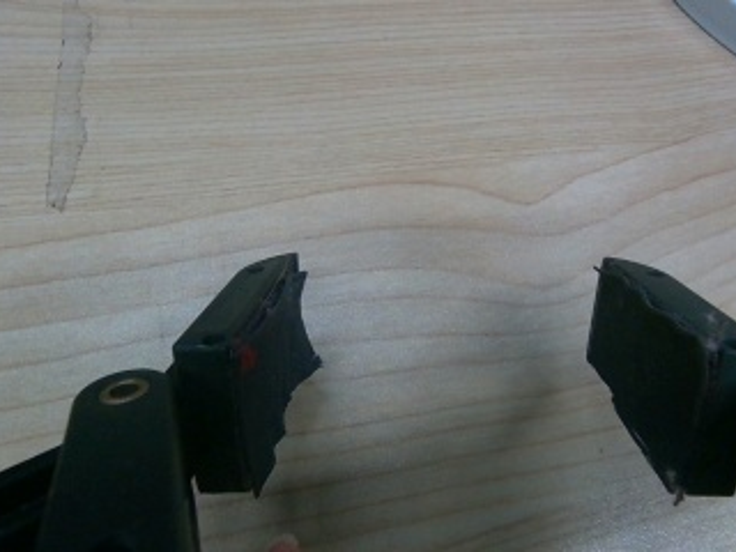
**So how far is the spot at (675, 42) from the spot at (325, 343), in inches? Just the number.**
6.2

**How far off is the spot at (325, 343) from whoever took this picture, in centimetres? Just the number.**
11.3

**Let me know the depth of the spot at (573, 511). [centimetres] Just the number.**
9.7

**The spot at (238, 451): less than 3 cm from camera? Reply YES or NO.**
NO.

